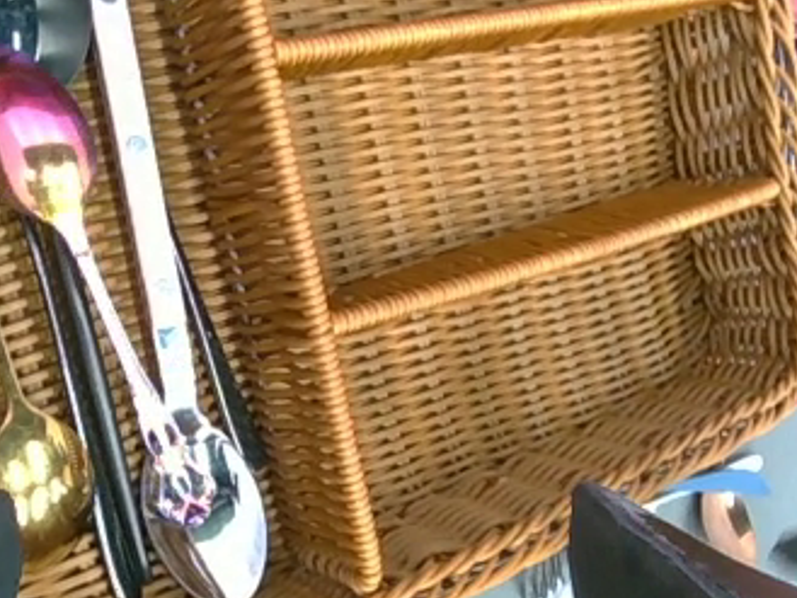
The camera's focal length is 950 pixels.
[request] How much further along its pointing direction must the tool tip go to reach the level of the iridescent pink spoon @ (32,139)?
[reply] 13.8 centimeters
[request] my fingertips and the gold spoon @ (37,461): how far apart?
[reply] 15.8 centimeters
[request] lateral delta fingertips to the wicker tray @ (483,139)
[reply] right: 7.9 centimeters
[request] How far laterally do the gripper fingers have to travel to be aligned with the iridescent pink spoon @ (32,139)?
[reply] left: 7.2 centimeters
[request] What forward advance puts the fingertips level with the wicker tray @ (483,139)?
[reply] 25.2 centimeters
